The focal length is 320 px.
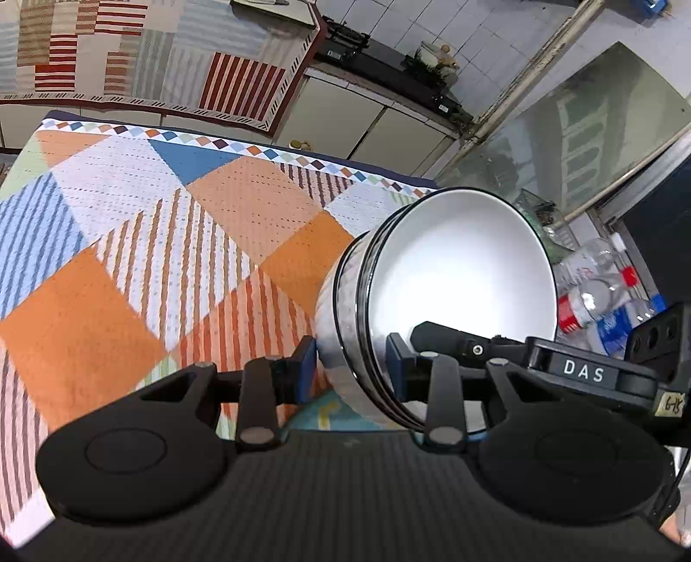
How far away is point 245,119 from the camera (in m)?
1.04

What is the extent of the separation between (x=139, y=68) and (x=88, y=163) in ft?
2.68

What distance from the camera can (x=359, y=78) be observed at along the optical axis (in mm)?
1027

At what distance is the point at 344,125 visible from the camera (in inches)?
45.37

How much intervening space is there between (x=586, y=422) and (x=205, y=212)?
0.33m

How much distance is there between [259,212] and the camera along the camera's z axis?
1.083 ft

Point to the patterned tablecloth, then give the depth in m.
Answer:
(143, 242), 0.246 m

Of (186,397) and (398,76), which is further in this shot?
(398,76)

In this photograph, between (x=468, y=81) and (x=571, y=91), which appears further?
(x=468, y=81)

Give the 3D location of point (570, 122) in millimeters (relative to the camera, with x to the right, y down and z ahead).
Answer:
(673, -439, 734)

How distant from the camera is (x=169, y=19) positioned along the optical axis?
2.046 feet

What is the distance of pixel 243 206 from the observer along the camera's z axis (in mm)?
324

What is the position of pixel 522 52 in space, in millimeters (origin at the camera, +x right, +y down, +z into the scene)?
(722, -891, 969)

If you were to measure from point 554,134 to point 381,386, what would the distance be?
101.1cm

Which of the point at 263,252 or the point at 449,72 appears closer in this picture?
the point at 263,252

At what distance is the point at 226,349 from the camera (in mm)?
242

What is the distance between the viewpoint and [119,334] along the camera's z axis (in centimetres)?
20.0

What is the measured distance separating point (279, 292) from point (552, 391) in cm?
25.5
